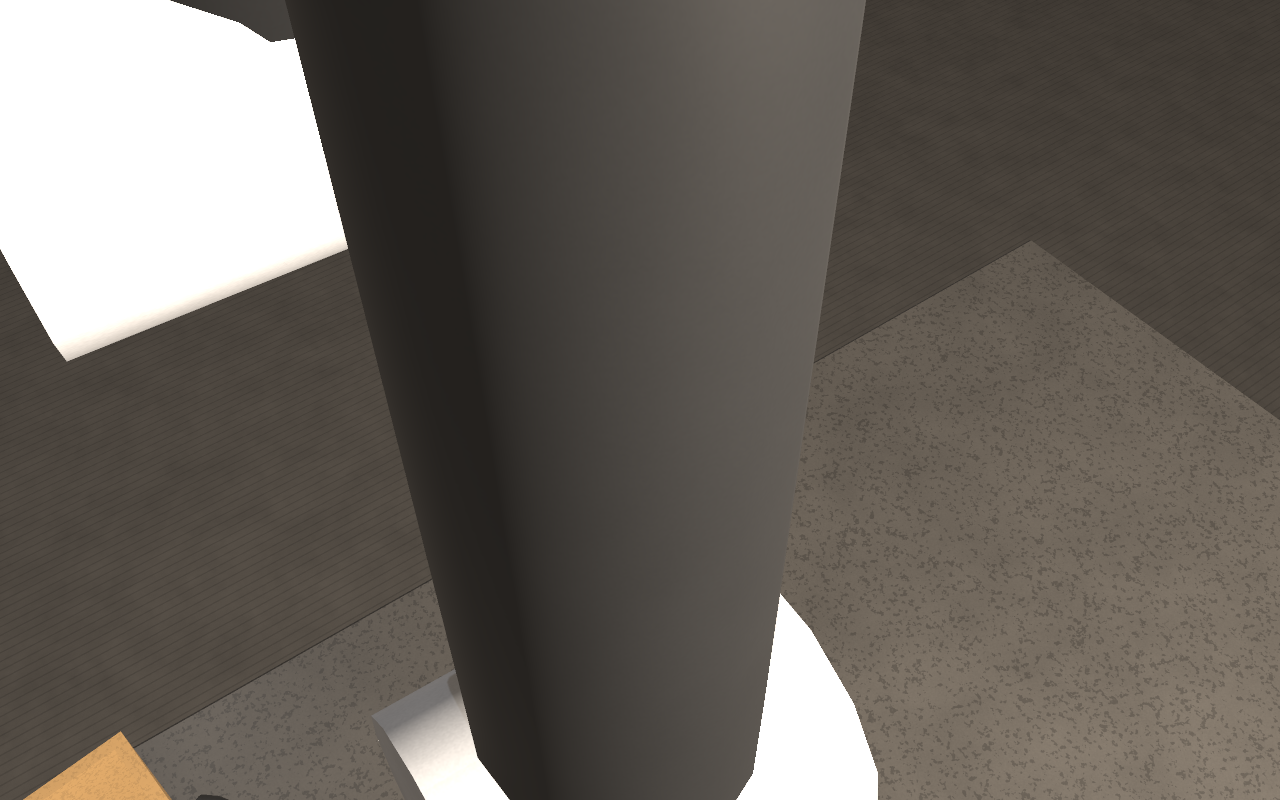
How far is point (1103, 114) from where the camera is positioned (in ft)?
7.15

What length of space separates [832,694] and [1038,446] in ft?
1.19

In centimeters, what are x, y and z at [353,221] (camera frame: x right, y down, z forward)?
(-3.3, -2.1, 13.8)

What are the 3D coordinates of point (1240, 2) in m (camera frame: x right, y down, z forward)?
(1.227, -0.812, 2.428)

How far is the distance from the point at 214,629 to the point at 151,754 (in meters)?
1.06

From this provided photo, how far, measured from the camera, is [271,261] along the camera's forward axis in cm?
17.6

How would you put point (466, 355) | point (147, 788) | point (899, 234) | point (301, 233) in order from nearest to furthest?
point (466, 355) → point (301, 233) → point (147, 788) → point (899, 234)

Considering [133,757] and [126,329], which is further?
[133,757]

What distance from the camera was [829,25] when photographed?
11.7 cm

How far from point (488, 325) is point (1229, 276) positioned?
79.52 inches

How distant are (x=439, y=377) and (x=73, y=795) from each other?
0.34 meters

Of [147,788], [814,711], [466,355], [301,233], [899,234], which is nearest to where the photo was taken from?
[466,355]

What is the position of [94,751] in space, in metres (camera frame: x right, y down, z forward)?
(-0.188, 0.121, 0.409)

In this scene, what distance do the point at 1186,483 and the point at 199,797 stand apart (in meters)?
0.47

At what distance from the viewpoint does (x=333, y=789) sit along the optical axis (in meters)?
0.48

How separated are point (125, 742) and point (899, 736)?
29.7 cm

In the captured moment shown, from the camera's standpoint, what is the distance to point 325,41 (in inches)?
4.60

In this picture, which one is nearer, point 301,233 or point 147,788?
point 301,233

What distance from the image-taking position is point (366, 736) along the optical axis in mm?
492

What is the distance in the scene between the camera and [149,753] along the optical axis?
0.49m

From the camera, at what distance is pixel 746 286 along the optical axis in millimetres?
134

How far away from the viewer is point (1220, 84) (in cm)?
224.2
